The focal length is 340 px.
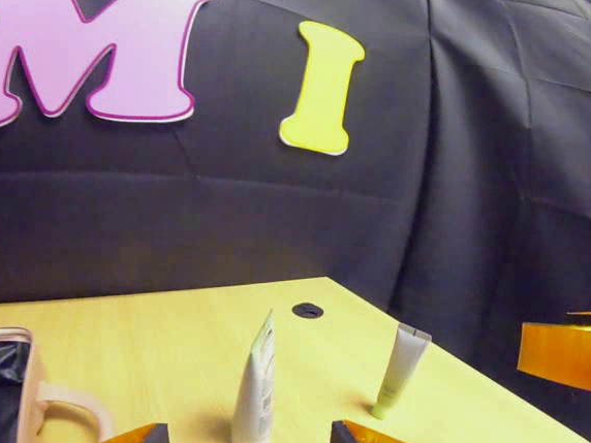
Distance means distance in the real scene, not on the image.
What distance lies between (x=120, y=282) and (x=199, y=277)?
141 mm

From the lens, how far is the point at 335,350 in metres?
0.43

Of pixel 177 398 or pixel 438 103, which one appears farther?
pixel 438 103

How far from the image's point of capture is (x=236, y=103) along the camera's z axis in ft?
1.55

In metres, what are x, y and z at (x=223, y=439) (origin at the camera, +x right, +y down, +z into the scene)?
(-0.061, 0.228, 0.239)

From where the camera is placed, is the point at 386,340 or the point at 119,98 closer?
the point at 119,98

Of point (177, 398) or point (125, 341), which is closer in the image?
point (177, 398)

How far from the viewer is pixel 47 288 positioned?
41.3 centimetres

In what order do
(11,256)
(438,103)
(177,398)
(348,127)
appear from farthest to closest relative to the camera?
(438,103) > (348,127) > (11,256) > (177,398)

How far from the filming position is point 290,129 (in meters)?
0.54

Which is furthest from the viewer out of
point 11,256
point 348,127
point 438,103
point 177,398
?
point 438,103

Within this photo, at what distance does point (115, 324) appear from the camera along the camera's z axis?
409 millimetres

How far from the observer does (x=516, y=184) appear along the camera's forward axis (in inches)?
24.65

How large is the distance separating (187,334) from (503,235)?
26.90 inches

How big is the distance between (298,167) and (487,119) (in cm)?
49.2

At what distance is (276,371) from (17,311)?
43.1 centimetres

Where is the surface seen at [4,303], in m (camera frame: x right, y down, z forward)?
(-0.484, 0.131, 0.379)

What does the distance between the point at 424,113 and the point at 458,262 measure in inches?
15.69

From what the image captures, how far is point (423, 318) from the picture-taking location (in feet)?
2.51

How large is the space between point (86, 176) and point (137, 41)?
23.1 centimetres

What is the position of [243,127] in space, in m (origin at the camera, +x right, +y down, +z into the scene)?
(-0.075, -0.168, 0.492)

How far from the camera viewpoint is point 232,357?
1.257ft

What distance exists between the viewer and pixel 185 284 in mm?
545
